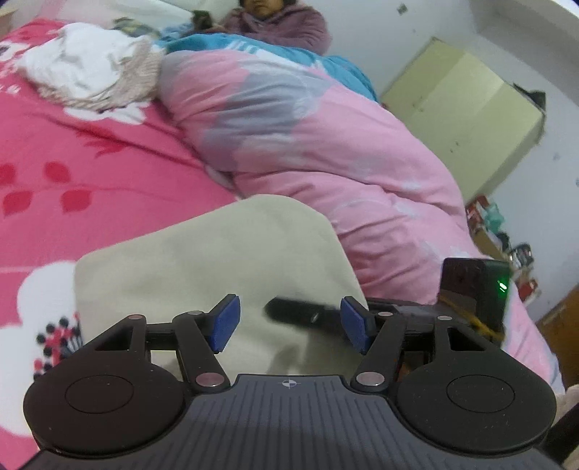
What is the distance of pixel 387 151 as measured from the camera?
0.436 m

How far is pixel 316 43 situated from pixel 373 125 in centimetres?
63.4

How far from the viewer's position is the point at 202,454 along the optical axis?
0.122 feet

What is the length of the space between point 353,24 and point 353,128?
152.4 cm

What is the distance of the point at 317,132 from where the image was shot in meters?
0.415

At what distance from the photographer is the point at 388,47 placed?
1545mm

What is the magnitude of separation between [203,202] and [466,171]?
171.6cm

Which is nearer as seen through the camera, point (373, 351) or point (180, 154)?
point (373, 351)

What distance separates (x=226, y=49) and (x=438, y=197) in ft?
1.753

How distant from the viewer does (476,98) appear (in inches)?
51.83

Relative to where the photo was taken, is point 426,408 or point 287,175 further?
point 287,175

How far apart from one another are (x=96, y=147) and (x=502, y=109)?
6.628 feet

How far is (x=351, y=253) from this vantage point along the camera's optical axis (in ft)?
1.321

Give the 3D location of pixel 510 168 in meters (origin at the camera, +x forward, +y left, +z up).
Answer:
(1.453, -1.603, 0.503)

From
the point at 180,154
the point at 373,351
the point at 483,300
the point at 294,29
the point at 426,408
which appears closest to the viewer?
the point at 426,408

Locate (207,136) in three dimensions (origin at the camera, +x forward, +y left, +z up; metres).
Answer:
(0.465, 0.154, 0.187)

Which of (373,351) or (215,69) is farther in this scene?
(215,69)

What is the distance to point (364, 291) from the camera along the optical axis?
0.408 metres

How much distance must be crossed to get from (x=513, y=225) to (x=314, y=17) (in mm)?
1903

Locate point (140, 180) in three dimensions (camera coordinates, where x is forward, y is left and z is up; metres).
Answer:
(0.372, 0.234, 0.089)

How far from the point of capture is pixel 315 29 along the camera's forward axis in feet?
2.635

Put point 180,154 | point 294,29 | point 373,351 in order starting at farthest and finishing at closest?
point 294,29 > point 180,154 > point 373,351

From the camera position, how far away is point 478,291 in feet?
0.564
